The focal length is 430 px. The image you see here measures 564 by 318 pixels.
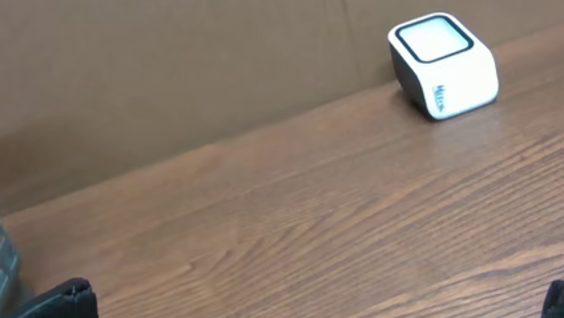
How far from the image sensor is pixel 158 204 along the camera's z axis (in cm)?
53.2

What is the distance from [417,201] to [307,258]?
111 millimetres

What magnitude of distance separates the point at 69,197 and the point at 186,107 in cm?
21.1

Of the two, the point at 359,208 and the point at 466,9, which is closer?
the point at 359,208

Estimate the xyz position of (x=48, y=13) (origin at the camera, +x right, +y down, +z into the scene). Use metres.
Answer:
(-0.292, -0.183, 0.558)

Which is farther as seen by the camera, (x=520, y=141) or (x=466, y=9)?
(x=466, y=9)

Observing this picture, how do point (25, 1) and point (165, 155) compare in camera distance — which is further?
point (165, 155)

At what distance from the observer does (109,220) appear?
0.54 m

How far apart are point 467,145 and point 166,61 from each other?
0.40m

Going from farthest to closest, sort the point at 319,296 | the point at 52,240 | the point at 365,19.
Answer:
the point at 365,19, the point at 52,240, the point at 319,296

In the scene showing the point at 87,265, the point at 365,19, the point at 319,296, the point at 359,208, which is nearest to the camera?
the point at 319,296

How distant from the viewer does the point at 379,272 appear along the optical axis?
32.8 cm

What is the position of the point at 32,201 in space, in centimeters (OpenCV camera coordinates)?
(-37.6, 6.4, 68.0)

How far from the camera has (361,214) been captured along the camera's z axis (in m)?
0.39

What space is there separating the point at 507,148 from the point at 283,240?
233mm

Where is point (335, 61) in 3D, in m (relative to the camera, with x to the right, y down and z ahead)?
(0.079, -0.140, 0.618)

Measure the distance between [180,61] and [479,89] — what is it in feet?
1.27

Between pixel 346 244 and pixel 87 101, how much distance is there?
0.44 m

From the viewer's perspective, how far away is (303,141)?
553 mm

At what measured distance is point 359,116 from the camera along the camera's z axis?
0.56 meters

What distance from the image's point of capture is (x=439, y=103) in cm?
47.8

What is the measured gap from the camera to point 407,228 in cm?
35.9

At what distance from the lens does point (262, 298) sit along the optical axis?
0.35 meters
